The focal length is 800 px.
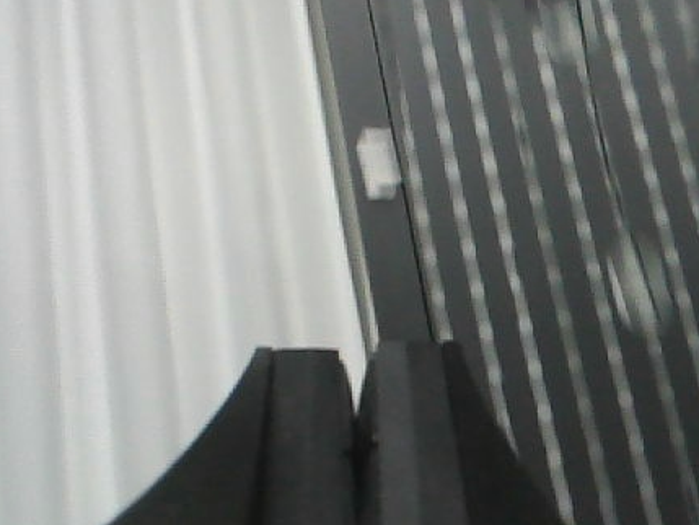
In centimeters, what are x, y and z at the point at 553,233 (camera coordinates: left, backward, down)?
(-7.7, -30.3, -1.1)

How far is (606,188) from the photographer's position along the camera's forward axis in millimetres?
305

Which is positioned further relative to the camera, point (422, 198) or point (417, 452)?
point (422, 198)

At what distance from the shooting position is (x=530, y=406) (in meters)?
0.296

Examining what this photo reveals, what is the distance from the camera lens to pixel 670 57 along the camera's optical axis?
1.008 feet

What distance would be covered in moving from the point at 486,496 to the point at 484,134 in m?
0.240

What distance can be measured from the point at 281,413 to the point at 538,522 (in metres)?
0.033

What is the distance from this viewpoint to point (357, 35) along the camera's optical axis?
0.311 meters

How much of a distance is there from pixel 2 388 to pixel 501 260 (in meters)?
0.888

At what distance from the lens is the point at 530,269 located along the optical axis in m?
0.302

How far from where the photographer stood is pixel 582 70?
309 millimetres

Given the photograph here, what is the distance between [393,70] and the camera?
0.310 metres

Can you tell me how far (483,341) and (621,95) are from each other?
0.109 m

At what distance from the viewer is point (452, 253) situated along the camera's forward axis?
30.4 centimetres

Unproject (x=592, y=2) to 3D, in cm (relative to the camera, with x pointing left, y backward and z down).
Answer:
(-9.6, -31.0, -10.3)

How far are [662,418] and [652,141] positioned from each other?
103 millimetres

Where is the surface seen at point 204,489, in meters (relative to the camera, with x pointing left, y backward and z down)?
(0.014, -0.080, 0.022)

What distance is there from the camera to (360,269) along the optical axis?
0.313 meters

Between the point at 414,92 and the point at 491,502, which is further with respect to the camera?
the point at 414,92

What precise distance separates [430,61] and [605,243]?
0.097 m
